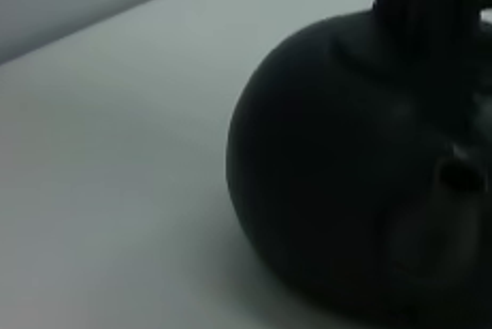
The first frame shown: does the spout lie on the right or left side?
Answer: right
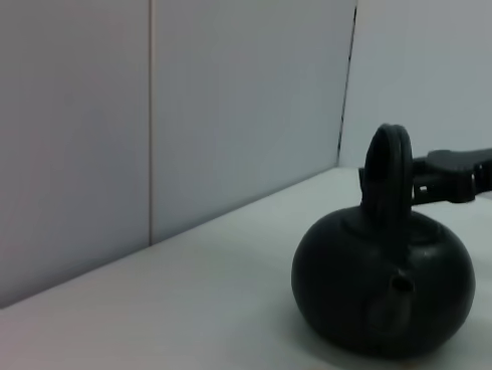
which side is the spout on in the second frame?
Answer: right
